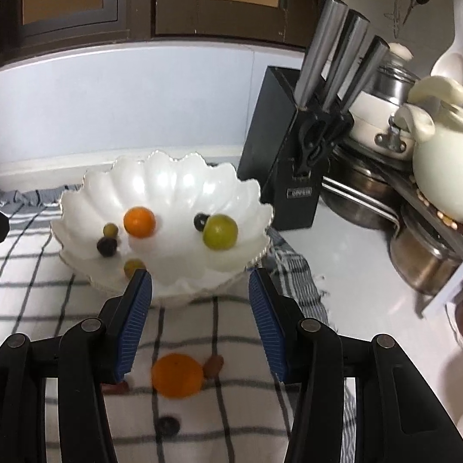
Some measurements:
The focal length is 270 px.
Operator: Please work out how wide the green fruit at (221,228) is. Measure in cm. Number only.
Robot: 4.4
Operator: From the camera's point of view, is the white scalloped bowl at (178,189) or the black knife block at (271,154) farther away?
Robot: white scalloped bowl
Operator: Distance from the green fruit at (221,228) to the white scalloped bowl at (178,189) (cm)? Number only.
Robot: 13.6
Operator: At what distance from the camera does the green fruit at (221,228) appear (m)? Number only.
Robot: 0.329
